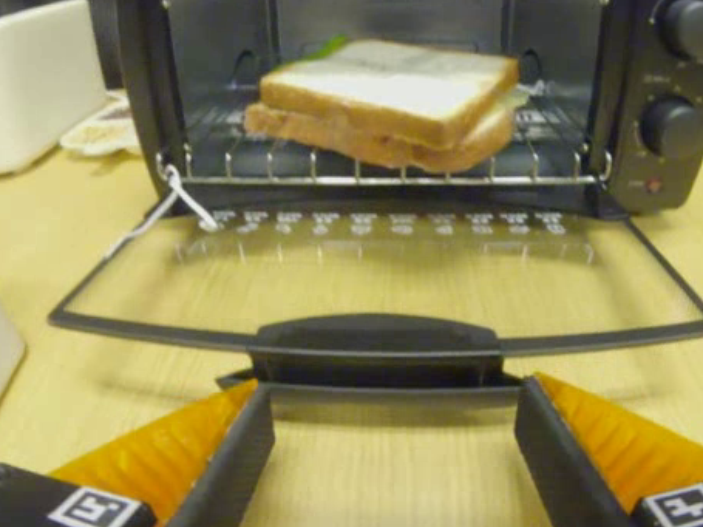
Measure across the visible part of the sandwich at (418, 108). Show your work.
Actual size ≈ 14.6 cm
Edge pixels: (260, 88), (513, 121)
Size in pixels = √((513 − 260)² + (121 − 88)²) = 255 px
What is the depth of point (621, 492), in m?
0.075
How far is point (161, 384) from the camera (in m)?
0.174
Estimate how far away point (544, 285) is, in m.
0.247
